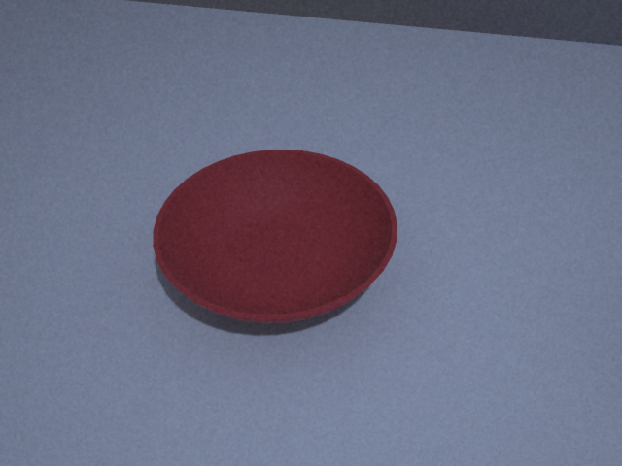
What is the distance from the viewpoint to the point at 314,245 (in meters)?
0.30

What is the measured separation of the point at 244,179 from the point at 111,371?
0.437ft

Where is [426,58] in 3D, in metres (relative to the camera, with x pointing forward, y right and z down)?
(0.474, 0.105, -0.159)

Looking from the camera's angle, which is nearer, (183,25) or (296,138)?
(296,138)

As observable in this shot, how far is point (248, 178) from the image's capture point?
0.32 metres

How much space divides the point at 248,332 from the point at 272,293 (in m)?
0.03

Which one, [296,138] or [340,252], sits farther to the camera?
[296,138]

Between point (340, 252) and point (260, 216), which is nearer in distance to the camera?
point (340, 252)

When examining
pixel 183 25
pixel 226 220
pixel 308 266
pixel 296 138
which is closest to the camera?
pixel 308 266

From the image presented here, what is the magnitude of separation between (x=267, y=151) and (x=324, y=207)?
49 mm

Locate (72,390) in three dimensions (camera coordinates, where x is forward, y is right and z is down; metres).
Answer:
(0.241, -0.111, 0.073)

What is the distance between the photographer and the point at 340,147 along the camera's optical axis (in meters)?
0.38

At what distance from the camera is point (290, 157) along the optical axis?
0.32 m

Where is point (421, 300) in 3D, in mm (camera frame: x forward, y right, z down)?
(278, 59, 36)

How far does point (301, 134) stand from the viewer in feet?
1.27

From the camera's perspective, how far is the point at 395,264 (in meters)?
0.30

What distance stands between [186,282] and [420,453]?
0.14 meters

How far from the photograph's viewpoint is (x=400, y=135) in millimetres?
387

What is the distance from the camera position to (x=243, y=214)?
31.6 centimetres

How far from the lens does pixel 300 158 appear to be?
1.044ft

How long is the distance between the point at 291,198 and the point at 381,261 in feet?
0.29

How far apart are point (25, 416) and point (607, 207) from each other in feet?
1.13

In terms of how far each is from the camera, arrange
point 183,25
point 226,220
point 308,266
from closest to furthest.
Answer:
point 308,266 → point 226,220 → point 183,25
